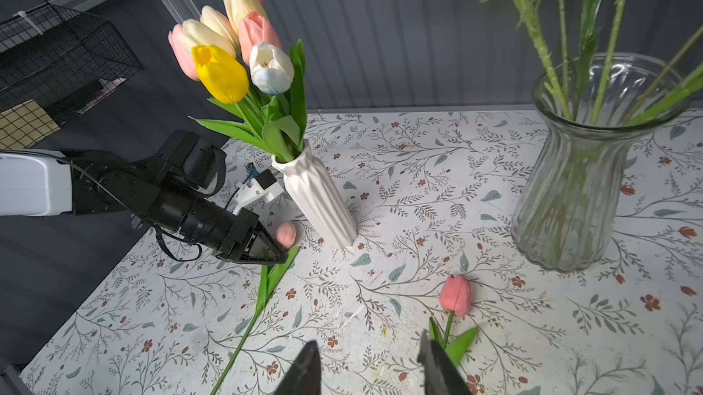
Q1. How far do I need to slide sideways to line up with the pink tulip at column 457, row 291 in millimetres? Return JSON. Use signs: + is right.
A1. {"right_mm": 96}

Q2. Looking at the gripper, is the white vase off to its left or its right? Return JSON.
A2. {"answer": "left"}

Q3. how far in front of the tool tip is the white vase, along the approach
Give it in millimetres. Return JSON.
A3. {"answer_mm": 262}

